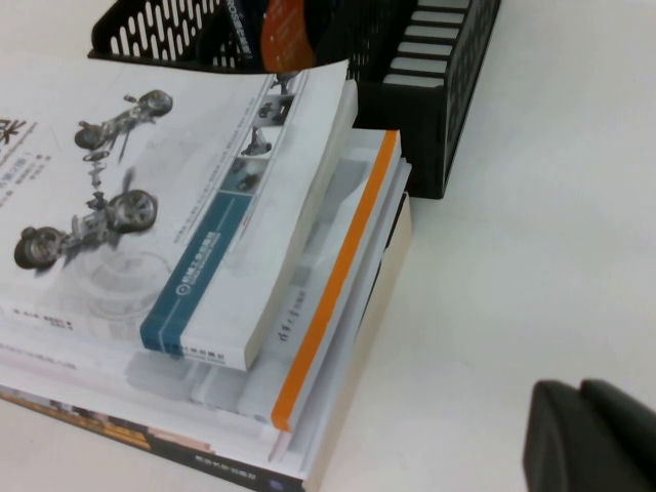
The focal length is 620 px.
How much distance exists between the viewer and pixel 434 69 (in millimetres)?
521

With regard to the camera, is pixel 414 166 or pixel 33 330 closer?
pixel 33 330

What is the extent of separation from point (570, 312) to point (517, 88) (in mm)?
207

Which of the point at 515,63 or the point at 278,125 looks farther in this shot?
the point at 515,63

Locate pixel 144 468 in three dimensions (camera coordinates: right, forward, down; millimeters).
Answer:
(-99, 343, 115)

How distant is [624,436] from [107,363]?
10.12 inches

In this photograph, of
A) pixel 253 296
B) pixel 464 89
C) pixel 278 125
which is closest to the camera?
pixel 253 296

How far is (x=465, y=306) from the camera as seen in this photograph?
381mm

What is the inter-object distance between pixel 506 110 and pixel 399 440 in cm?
27.5

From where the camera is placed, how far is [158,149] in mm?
368

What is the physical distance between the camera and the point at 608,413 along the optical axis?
9.9 cm

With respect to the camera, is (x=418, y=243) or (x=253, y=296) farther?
(x=418, y=243)

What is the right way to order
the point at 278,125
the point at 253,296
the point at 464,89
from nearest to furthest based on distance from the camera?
the point at 253,296
the point at 278,125
the point at 464,89

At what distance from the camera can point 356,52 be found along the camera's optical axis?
0.455m

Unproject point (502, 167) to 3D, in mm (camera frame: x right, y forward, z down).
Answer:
(126, 446, -66)

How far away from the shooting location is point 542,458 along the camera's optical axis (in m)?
0.108

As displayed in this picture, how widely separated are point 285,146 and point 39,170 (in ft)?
0.477

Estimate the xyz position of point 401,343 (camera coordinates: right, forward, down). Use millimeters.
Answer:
(45, 371, 50)

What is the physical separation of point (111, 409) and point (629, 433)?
0.264 meters

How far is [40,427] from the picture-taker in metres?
0.365

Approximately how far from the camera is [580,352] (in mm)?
354

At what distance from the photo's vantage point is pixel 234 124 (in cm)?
37.2

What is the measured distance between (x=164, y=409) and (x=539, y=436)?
22.2 centimetres
